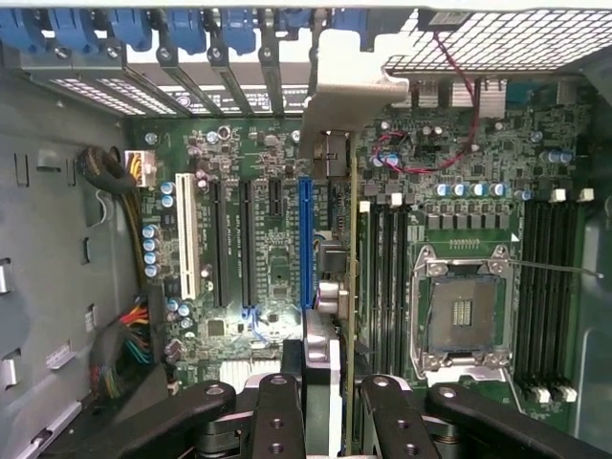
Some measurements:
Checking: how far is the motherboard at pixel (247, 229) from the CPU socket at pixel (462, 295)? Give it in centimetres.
16.5 cm
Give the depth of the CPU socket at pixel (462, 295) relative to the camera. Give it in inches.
10.9 in
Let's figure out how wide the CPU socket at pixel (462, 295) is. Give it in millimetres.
77 mm
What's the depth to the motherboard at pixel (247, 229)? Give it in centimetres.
26.6 cm
